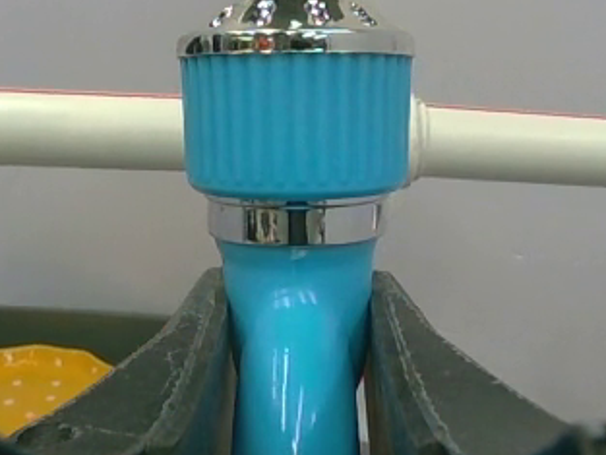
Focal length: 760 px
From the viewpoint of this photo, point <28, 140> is 0.238m away.
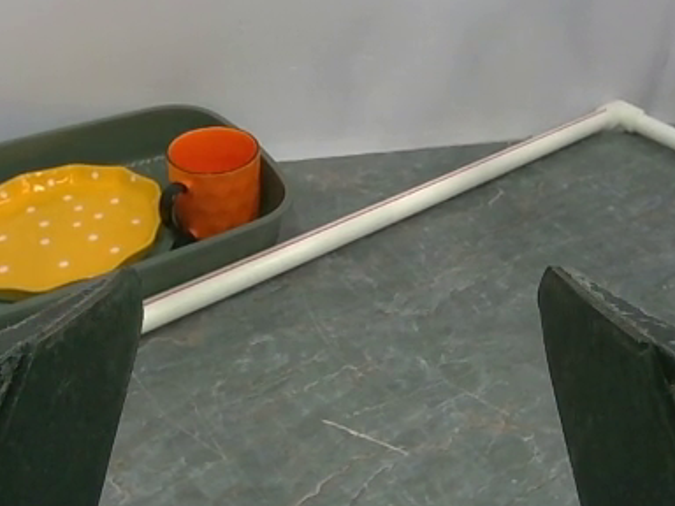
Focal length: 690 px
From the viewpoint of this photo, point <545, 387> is 0.555m away.
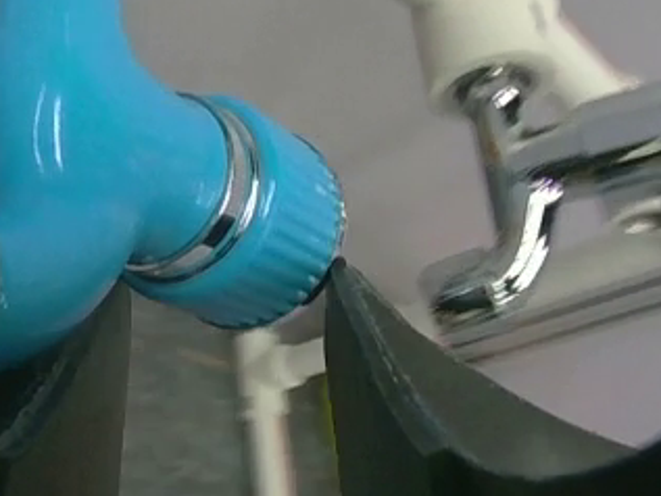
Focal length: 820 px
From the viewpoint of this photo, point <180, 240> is 0.122m away.
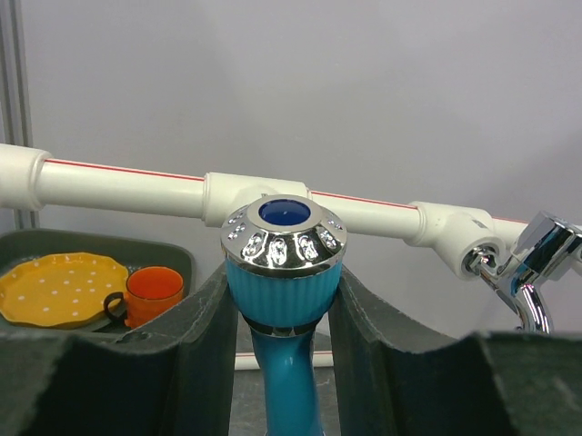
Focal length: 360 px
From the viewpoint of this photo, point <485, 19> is 0.474m away.
